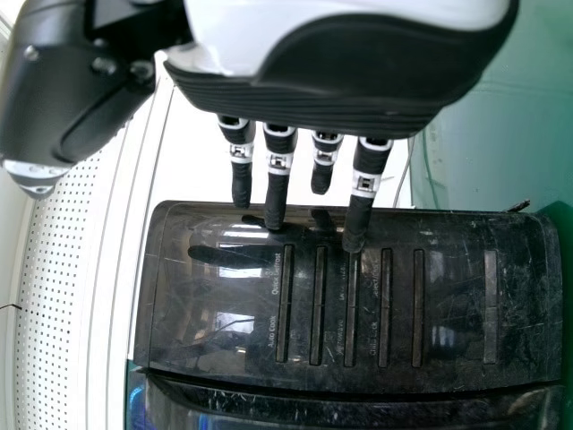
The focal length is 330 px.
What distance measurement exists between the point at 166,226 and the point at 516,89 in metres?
0.29

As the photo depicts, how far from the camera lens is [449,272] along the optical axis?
16.5 centimetres

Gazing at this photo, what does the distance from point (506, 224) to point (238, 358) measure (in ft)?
0.56

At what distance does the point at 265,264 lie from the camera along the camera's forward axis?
0.18 metres

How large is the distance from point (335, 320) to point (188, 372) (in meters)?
0.09

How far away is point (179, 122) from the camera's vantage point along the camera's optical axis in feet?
2.68

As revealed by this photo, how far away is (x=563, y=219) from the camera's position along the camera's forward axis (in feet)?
0.56

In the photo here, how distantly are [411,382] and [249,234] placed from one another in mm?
121

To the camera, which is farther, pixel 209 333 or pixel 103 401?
pixel 103 401

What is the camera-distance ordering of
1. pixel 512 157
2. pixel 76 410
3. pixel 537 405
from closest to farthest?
pixel 537 405 → pixel 512 157 → pixel 76 410

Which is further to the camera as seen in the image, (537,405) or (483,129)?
(483,129)

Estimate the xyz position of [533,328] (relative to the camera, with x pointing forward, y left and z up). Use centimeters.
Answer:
(14.8, -13.4, -7.7)

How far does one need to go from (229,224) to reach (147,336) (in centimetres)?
8.3

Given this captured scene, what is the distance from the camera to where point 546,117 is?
191 mm

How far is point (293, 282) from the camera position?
17.1 centimetres

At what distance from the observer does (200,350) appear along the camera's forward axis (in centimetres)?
16.2

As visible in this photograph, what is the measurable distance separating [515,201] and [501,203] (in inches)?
0.95

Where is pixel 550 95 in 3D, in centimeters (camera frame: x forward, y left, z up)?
(18.3, -17.8, 7.0)

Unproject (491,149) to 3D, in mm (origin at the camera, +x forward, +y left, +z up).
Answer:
(286, -188, 43)

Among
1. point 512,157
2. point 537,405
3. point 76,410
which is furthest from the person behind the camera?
point 76,410

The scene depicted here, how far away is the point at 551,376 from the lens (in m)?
0.14

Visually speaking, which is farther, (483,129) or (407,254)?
(483,129)

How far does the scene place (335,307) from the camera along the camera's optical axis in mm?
165
